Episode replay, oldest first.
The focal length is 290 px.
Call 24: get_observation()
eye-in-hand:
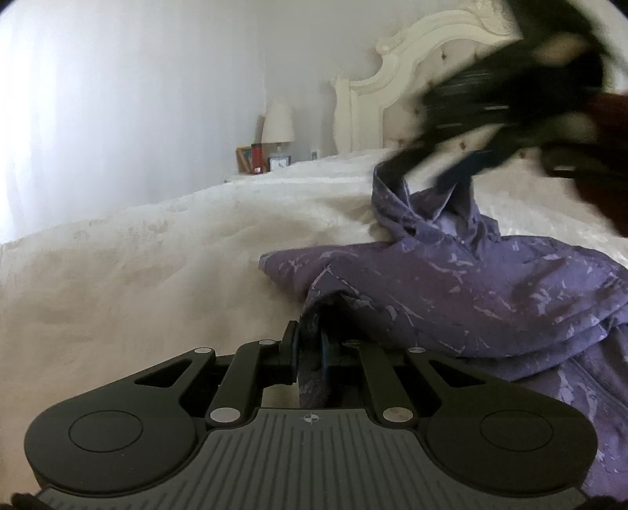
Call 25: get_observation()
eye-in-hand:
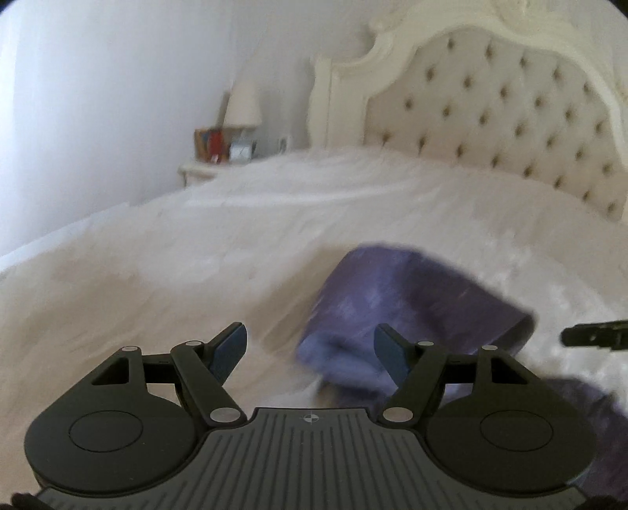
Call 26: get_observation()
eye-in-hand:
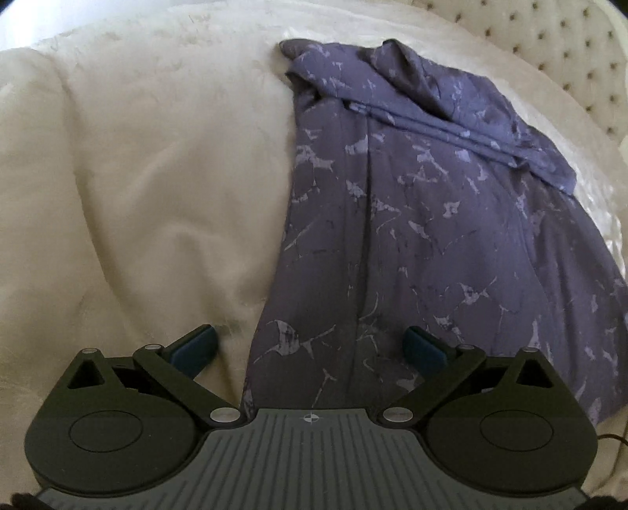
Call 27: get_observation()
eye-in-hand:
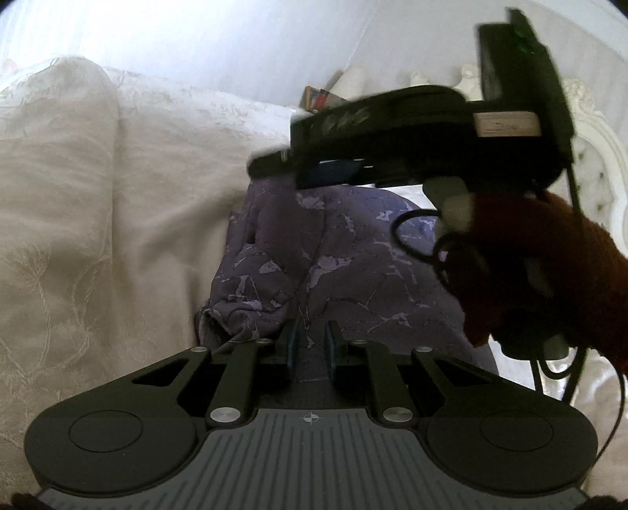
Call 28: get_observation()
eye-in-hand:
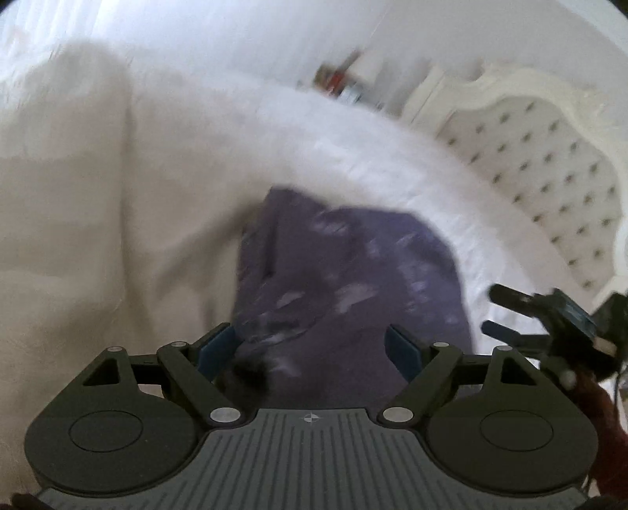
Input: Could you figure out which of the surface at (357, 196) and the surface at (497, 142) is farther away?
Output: surface at (497, 142)
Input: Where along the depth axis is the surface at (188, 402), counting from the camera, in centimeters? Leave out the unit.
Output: 6.5
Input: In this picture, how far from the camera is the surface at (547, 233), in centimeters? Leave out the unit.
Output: 105.4
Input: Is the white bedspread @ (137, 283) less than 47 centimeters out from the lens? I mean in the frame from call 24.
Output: yes
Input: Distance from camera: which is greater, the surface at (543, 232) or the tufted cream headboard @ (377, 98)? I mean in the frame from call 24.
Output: tufted cream headboard @ (377, 98)
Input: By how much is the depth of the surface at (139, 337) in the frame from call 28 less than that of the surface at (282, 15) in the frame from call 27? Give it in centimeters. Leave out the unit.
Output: 92.0
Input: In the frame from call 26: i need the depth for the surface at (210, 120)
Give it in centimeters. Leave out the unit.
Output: 19.5
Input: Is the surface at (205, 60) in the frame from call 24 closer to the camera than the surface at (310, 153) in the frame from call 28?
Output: no
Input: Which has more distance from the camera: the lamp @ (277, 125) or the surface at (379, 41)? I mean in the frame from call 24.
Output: lamp @ (277, 125)
